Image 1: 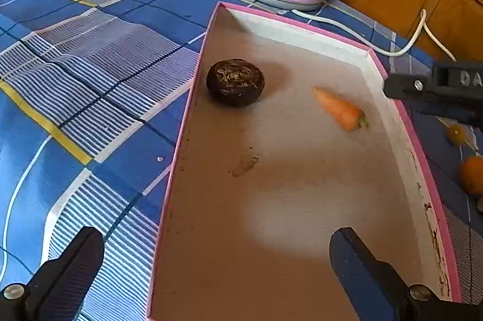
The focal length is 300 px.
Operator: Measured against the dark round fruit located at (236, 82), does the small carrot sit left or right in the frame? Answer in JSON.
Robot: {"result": "right"}
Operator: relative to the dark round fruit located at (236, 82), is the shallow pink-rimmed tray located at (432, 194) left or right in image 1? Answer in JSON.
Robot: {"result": "right"}
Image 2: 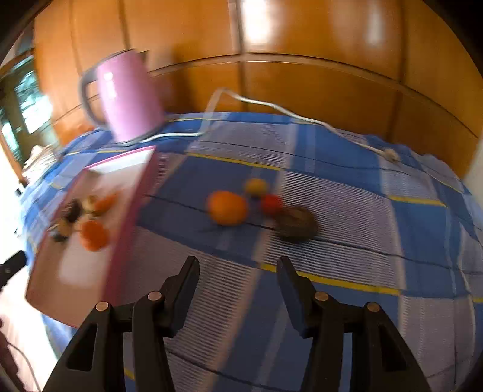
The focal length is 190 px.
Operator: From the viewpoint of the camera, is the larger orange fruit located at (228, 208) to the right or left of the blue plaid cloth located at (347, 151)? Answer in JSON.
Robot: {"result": "left"}
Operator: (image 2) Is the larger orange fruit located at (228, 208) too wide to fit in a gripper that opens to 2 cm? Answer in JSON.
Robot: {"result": true}
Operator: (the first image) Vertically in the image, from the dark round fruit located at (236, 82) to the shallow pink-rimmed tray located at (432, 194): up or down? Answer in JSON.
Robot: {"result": "down"}
